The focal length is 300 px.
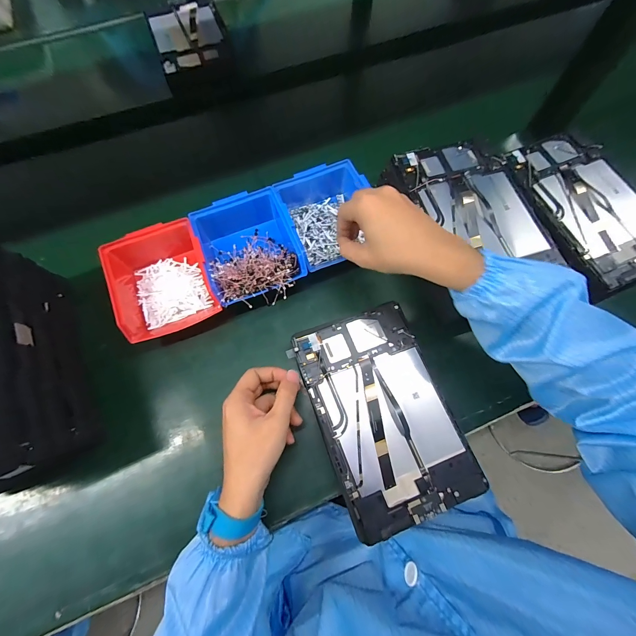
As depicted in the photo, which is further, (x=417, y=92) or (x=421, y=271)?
(x=417, y=92)

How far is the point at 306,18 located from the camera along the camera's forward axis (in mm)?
840

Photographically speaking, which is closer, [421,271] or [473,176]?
[421,271]

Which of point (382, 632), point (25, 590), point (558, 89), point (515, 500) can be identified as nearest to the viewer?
point (382, 632)

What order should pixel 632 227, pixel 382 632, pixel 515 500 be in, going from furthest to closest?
pixel 515 500 > pixel 632 227 > pixel 382 632

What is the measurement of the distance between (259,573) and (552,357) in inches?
13.78

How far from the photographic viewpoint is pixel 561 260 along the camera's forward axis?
1.203 ft

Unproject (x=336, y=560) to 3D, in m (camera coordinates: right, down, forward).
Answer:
(0.025, 0.327, 0.399)

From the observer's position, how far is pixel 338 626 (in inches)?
11.68

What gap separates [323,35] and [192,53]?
20.45 inches

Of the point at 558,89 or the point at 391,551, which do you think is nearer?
the point at 391,551

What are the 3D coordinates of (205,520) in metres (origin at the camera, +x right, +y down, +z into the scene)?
(-0.104, 0.187, 0.273)

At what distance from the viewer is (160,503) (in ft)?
1.13

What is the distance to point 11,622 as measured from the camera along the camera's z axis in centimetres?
31.1

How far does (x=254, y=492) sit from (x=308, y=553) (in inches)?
9.70

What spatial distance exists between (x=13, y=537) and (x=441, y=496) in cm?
47.7

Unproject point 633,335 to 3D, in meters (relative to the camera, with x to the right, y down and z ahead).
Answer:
(0.286, 0.016, 0.268)

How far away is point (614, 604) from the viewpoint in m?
0.19

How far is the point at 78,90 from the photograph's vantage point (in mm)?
1137

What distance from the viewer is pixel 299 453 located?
364mm

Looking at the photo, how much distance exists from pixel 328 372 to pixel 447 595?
0.23 metres

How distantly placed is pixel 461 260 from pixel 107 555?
483 mm

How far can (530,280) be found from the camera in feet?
0.84
